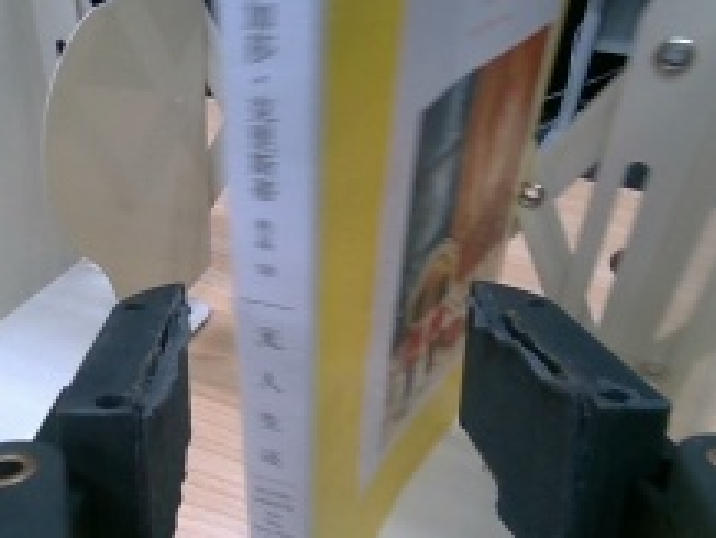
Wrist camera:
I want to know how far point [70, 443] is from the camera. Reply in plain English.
In this image, the depth of point [70, 443] is roughly 68 millimeters.

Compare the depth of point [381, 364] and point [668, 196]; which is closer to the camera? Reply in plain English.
Comparing point [381, 364] and point [668, 196], the smaller distance from the camera belongs to point [381, 364].

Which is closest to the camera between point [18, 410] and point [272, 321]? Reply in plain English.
Out of point [18, 410] and point [272, 321], closest to the camera is point [272, 321].

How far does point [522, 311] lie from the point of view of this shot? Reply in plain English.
By my estimate, point [522, 311] is 95 millimeters from the camera.

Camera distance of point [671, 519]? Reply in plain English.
The range from the camera to point [671, 519] is 70 millimeters.

